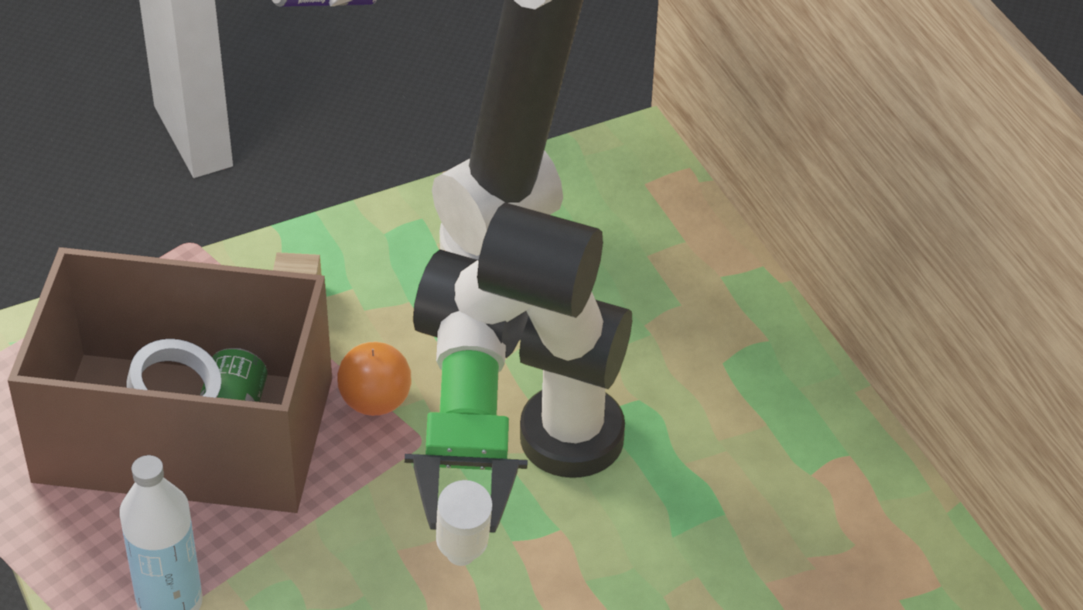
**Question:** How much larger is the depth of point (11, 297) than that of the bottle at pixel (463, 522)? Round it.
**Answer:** 6 feet

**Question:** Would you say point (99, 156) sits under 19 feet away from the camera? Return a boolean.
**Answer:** True

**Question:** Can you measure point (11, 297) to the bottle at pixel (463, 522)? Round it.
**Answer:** 7 feet

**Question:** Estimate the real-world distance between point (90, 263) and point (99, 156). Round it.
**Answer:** 6 feet

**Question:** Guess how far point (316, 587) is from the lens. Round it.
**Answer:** 8 feet

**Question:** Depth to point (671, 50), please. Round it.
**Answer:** 9 feet

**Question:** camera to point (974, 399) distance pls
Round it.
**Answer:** 8 feet

